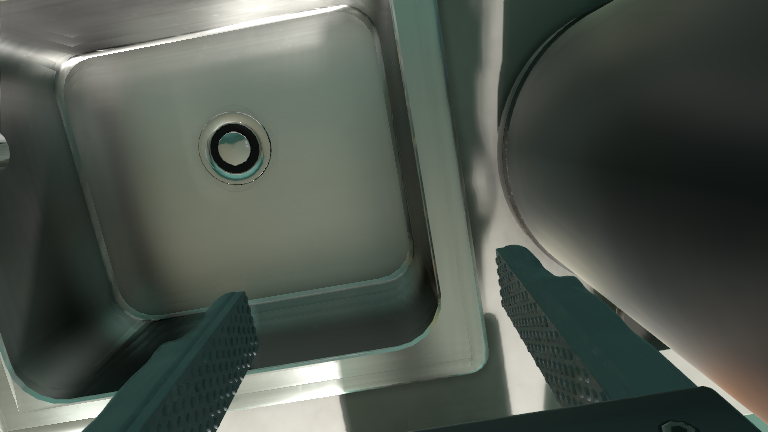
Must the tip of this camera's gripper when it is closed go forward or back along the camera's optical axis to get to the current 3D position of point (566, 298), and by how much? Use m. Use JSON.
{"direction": "back", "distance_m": 0.057}

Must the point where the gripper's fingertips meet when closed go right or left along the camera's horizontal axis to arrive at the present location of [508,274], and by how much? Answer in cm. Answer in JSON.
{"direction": "right", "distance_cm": 4.4}

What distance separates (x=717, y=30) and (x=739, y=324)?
96 millimetres

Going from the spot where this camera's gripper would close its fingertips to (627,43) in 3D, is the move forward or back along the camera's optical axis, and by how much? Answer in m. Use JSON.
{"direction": "forward", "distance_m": 0.046}

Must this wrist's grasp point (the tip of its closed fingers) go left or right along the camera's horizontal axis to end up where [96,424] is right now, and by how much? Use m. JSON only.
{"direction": "left", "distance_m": 0.061}

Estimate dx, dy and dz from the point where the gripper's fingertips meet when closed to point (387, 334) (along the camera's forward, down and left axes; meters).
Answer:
(0.314, 0.090, -0.007)

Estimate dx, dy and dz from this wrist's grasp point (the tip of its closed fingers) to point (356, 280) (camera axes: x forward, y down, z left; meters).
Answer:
(0.452, 0.053, 0.032)

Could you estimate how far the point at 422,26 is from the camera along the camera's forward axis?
1.359ft

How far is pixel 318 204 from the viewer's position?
2.027 feet

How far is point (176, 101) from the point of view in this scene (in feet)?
1.958

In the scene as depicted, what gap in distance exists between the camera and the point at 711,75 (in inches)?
6.15

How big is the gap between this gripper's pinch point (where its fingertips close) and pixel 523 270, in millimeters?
58

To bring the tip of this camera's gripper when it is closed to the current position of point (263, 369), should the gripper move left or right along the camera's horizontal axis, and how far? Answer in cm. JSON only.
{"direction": "left", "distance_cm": 11.5}

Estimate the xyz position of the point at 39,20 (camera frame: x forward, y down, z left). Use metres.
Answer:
(0.470, -0.189, 0.334)

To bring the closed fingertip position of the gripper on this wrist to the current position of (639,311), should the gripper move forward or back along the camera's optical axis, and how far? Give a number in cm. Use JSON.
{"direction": "forward", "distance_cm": 5.5}

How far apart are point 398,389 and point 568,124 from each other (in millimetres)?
316

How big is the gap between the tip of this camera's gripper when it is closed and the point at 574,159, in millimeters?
144

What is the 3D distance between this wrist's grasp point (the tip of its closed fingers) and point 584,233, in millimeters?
139

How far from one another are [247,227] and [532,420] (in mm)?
590

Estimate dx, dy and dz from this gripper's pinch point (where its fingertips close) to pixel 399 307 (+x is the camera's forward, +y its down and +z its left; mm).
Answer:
(367, 72, -21)
